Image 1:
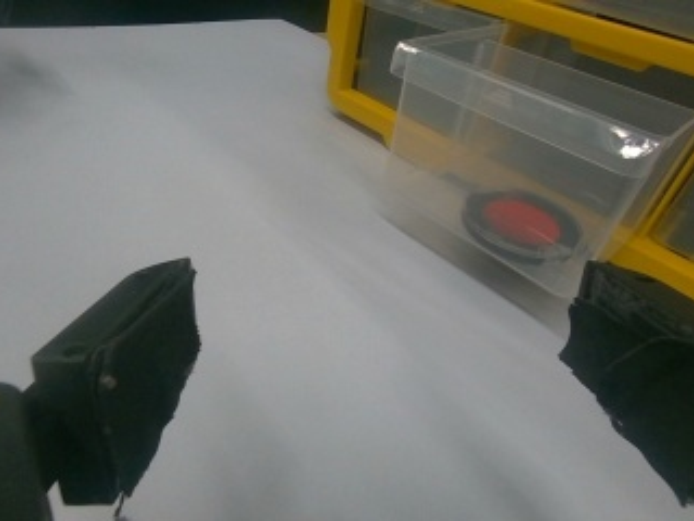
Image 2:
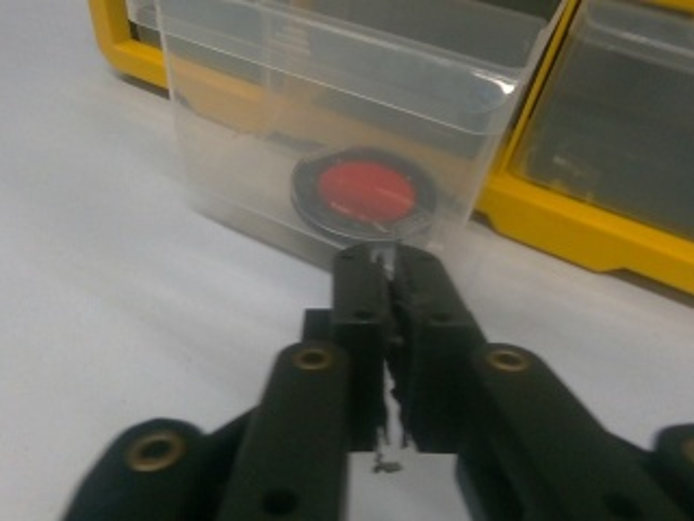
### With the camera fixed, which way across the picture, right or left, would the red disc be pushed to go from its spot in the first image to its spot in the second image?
left

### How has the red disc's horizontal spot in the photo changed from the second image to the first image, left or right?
right

